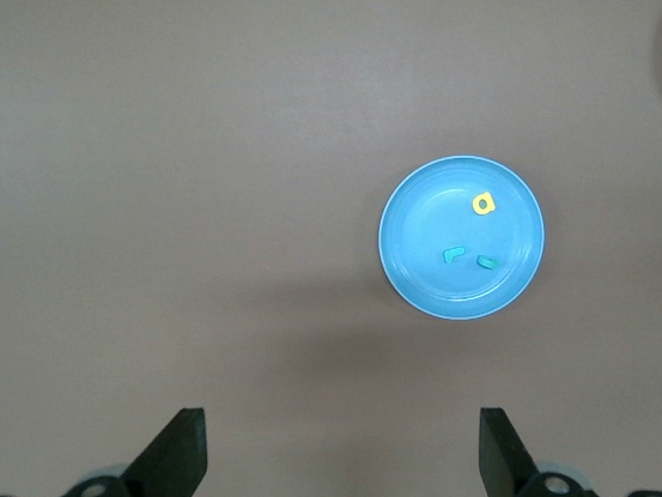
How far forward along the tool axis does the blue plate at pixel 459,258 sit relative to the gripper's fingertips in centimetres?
About 41.0 centimetres
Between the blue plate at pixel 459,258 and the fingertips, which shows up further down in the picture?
The fingertips
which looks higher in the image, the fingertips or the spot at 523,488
The fingertips
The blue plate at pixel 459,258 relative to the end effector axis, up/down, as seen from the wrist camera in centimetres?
0.7 centimetres up
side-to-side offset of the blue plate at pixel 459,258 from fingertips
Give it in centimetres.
11.5 centimetres to the right
